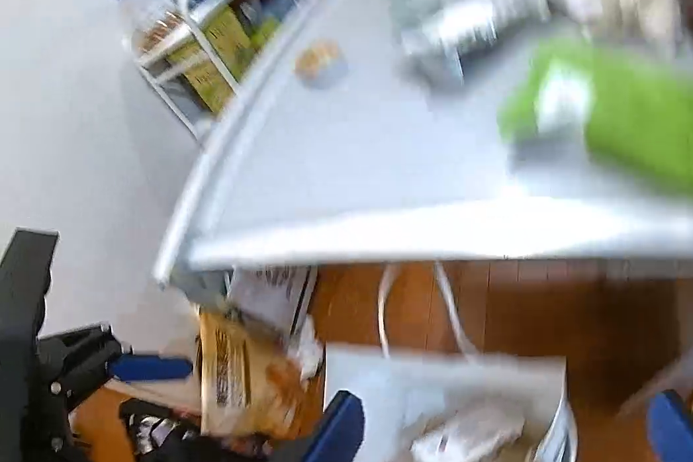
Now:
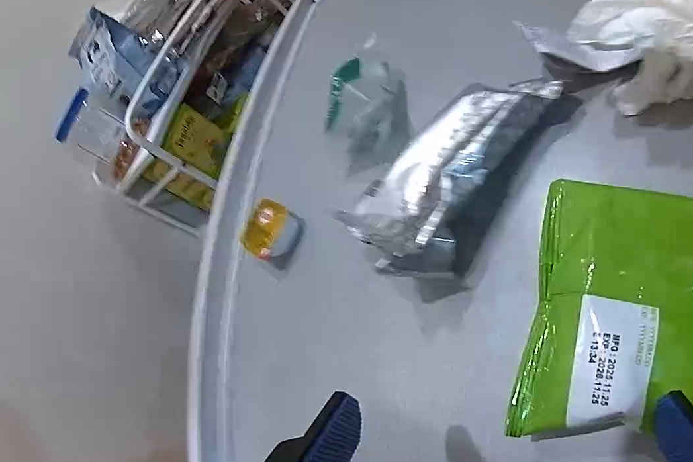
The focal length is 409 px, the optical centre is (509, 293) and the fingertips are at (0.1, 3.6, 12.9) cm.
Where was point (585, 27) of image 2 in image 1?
out of view
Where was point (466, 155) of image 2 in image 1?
[484, 19]
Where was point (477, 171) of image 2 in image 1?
[488, 30]
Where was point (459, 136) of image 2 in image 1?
[480, 11]
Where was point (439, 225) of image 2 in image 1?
[458, 60]
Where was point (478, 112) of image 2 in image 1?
[493, 1]
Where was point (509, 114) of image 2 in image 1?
[513, 5]
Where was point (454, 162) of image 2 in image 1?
[476, 21]
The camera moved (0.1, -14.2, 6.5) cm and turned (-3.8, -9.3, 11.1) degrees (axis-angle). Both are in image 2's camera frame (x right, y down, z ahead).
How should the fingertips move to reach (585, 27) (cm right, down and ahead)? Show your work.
Match in image 1: out of view, so can't triangulate
Depth ≈ 13.5 cm
Right of the camera ≈ 3.0 cm
Down from the camera ≈ -10.5 cm
Offset = (right, down, depth) - fingertips = (3.0, -10.5, 13.5) - (0.1, 3.6, 12.9) = (2.9, -14.1, 0.6) cm
Would closing now pinch that exact spot? no
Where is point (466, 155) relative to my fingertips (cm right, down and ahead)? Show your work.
Match in image 1: (484, 19)
Lens distortion: too large to triangulate
Depth ≈ 16.3 cm
Right of the camera ≈ -1.8 cm
Down from the camera ≈ -5.7 cm
Offset = (right, down, depth) - fingertips = (-1.8, -5.7, 16.3) - (0.1, 3.6, 12.9) = (-1.9, -9.3, 3.4) cm
Would closing now pinch that exact spot? no
